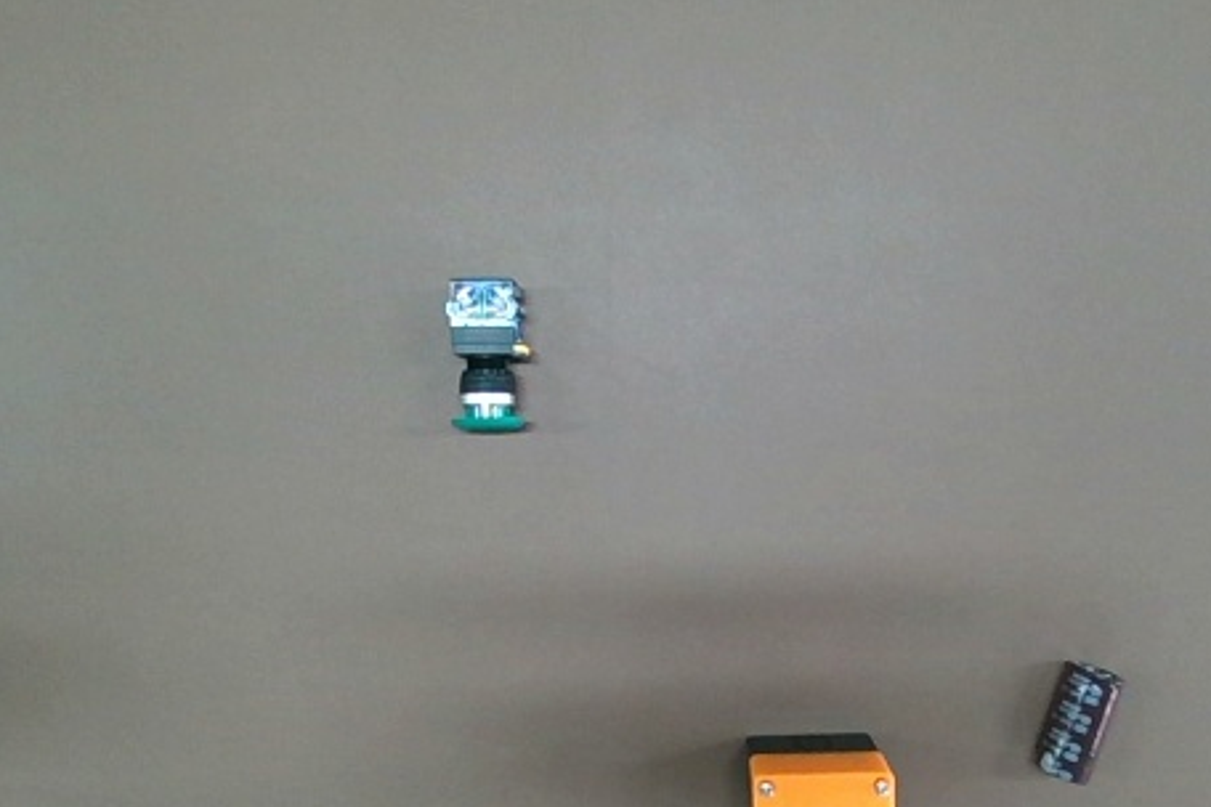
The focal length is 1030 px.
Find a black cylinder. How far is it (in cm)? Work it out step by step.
Location: (1079, 720)
Edges: (1055, 780), (1095, 667)
Apparent size = sqrt((1095 - 1055)^2 + (780 - 667)^2) = 120 px
Real size: about 6.5 cm
Distance from the camera = focal length * real size / apparent size = 1030 * 6.5 / 120 = 55.8 cm
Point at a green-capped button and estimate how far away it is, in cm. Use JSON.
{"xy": [487, 357], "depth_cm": 54.2}
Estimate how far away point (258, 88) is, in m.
0.55
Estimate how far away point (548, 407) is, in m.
0.56
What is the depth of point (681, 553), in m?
0.57
